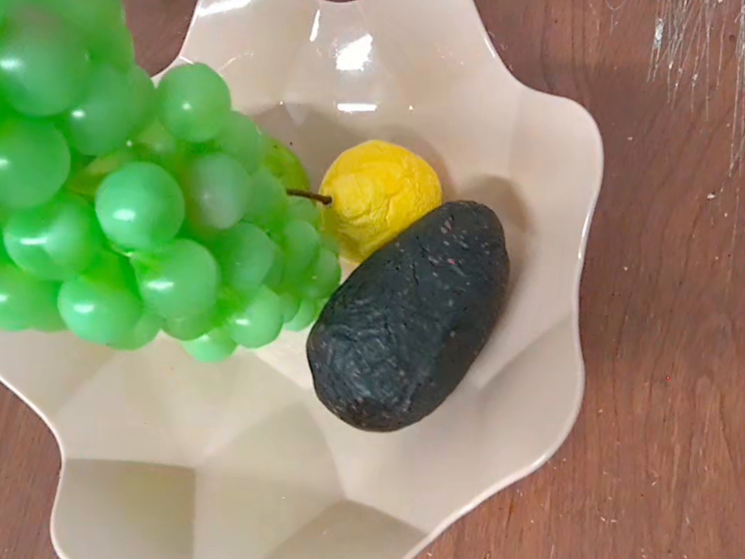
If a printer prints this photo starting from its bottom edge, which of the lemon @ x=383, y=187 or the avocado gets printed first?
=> The avocado
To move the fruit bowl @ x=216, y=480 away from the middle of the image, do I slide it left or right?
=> Left
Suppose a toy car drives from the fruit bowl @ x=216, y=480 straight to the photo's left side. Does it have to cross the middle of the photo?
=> No
